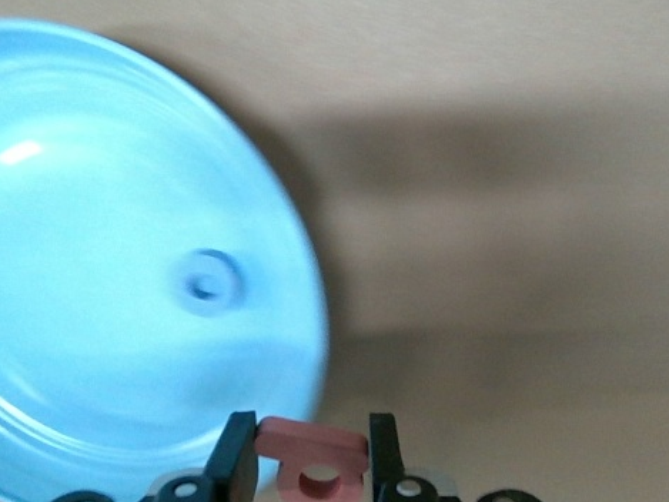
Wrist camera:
How long would a straight line from point x=417, y=66 to point x=658, y=444 be? Answer in mm. Leave out the unit. -> 166
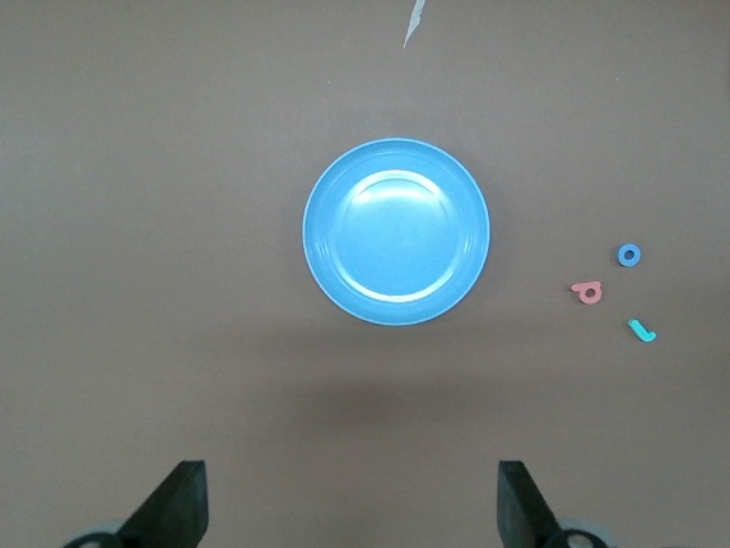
How long would a straight line from point x=80, y=57 to point x=69, y=416 be? Answer in mm. Leave out the unit. -> 402
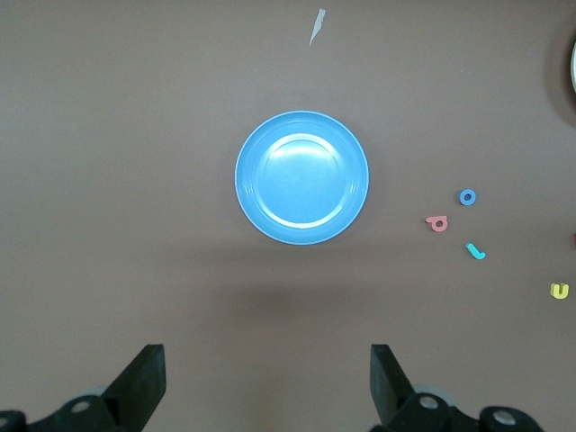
How long would a straight line from point x=373, y=30 to point x=547, y=15 be? Answer in mm. Leave out the unit. -> 251
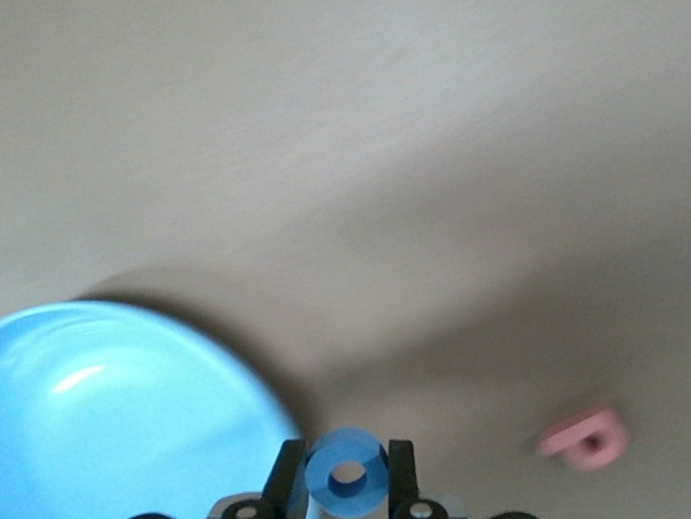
How long would a straight line from point x=39, y=409 to point x=23, y=459 be? Answer in mm. Leave out the unit. -> 32
